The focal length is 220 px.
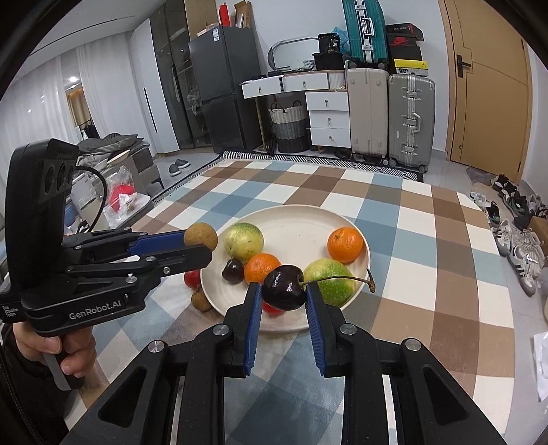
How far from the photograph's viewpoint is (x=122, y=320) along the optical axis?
0.250m

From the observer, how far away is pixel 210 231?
184 mm

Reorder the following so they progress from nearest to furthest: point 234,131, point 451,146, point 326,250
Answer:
point 326,250 → point 451,146 → point 234,131

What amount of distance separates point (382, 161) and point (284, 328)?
1.908 meters

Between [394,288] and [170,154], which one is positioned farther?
[170,154]

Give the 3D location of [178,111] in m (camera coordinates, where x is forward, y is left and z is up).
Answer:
(2.758, 1.457, 1.704)

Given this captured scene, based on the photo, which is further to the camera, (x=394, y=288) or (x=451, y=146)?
(x=451, y=146)

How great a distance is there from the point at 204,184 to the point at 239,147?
6.694 feet

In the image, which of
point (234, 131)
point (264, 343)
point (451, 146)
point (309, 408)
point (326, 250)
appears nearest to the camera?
point (309, 408)

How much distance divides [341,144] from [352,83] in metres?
0.610

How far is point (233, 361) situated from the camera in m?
0.065

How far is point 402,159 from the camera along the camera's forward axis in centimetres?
156.3

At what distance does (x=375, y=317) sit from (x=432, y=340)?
0.077m

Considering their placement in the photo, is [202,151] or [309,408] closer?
[309,408]

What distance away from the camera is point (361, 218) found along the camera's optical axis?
1.162 ft

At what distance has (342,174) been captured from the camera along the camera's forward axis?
503mm

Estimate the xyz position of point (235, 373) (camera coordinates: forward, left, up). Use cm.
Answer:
(6.4, 1.5, -5.5)

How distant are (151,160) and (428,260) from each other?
2.403 metres

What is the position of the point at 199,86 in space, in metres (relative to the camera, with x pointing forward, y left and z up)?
(2.204, 0.941, 1.709)

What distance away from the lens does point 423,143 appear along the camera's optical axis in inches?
53.94

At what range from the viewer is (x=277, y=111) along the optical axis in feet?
6.555

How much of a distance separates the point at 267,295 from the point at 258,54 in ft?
9.529

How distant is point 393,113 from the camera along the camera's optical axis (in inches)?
54.87
